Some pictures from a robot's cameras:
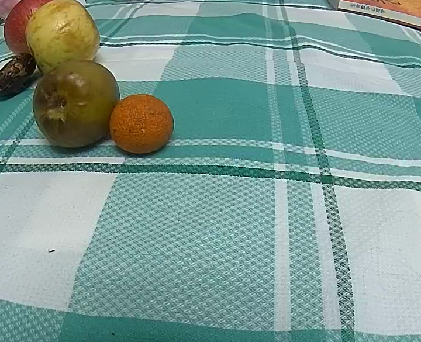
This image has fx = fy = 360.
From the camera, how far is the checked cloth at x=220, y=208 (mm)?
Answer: About 152 mm
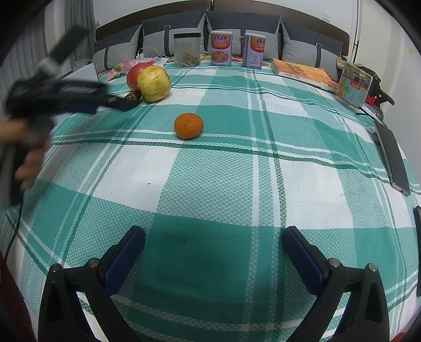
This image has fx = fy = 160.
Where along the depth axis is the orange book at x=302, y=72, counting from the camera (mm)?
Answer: About 360 mm
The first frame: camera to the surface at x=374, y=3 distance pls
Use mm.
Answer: About 414 mm
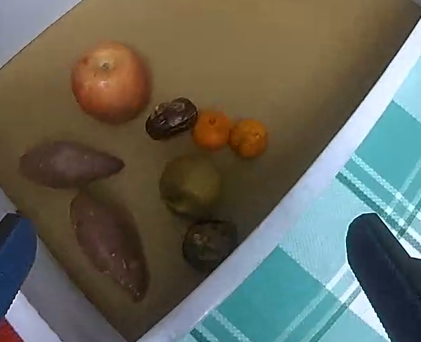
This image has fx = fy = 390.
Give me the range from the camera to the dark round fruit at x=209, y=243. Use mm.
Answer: About 287 mm
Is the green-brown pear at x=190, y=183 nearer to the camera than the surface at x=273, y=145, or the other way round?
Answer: The green-brown pear at x=190, y=183
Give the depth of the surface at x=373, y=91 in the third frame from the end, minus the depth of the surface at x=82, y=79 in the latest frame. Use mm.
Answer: -54 mm
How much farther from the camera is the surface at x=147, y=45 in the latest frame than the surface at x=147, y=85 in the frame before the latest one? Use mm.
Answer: 158 mm
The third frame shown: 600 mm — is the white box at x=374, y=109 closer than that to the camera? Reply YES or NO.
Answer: YES
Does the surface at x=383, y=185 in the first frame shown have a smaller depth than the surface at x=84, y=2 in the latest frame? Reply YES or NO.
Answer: YES
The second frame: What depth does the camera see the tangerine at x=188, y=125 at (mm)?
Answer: About 160 mm
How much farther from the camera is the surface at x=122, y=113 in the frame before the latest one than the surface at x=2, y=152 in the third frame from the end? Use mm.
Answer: 30 mm
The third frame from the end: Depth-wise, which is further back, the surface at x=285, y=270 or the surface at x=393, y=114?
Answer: The surface at x=393, y=114
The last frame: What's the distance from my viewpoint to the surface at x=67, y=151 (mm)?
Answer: About 297 mm
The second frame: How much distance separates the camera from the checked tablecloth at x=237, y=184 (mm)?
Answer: About 137 mm
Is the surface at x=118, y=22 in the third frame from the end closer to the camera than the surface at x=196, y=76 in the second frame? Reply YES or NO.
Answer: NO
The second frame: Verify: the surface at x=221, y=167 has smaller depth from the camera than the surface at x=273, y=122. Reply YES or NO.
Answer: YES
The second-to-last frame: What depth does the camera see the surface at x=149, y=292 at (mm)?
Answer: About 83 mm
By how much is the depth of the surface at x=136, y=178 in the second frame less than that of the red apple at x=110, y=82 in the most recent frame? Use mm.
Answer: 154 mm
